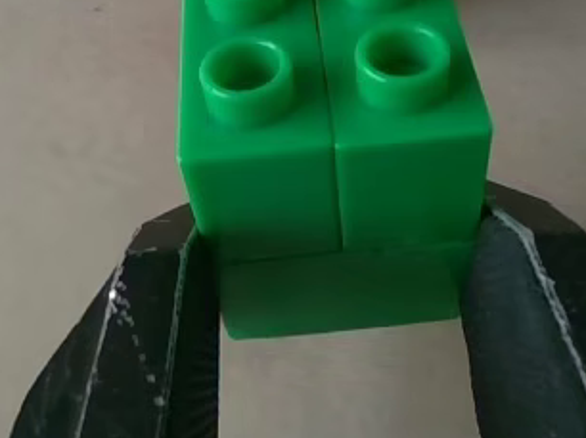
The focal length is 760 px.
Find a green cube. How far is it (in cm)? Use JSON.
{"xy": [255, 146], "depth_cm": 8.1}
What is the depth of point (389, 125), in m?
0.08
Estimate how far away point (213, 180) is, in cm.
8.3
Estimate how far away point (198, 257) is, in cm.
8.7
